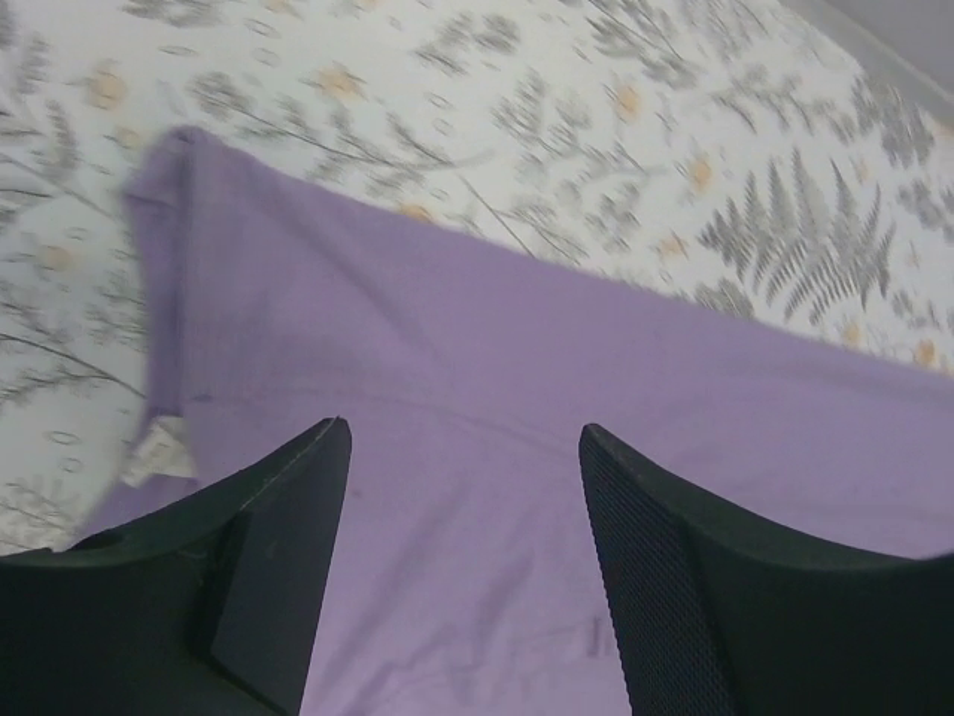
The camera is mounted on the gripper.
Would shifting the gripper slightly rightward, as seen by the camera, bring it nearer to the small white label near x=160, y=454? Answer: no
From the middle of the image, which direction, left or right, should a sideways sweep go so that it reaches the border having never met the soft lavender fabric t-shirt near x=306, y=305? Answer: right
